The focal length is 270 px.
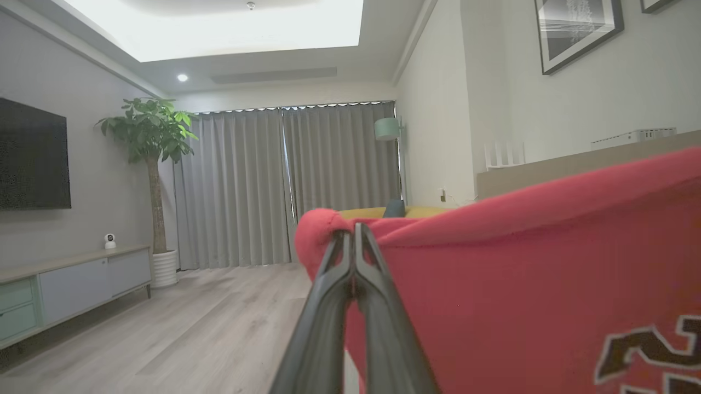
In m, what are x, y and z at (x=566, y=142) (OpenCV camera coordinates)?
(1.063, -0.327, 1.275)

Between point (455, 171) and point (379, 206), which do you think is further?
point (379, 206)

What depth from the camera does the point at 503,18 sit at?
165.2 centimetres

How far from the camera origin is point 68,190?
195.7 centimetres

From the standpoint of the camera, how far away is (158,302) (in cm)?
229.5

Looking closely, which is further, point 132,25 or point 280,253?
point 280,253

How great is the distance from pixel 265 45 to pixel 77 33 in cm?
160.0

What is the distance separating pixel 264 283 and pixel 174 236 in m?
1.624

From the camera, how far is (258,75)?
321.9 cm

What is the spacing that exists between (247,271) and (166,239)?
3.413 ft

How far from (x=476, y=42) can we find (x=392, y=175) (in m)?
2.014

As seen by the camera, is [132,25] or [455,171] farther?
[132,25]

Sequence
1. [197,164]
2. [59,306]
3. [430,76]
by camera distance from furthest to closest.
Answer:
[197,164], [430,76], [59,306]

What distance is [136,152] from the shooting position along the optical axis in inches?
104.59

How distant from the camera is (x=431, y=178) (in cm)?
241.5

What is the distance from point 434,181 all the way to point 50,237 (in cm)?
304.0

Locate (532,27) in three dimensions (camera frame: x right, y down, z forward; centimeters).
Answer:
(100.7, -100.5, 142.0)

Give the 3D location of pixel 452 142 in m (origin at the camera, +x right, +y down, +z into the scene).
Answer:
(0.748, -0.482, 1.939)

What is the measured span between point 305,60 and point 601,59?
8.691 feet

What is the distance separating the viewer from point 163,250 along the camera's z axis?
112.67 inches

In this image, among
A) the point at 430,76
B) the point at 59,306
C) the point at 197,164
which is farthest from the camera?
the point at 197,164

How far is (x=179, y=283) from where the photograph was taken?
9.340 ft

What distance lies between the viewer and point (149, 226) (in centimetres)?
290.3
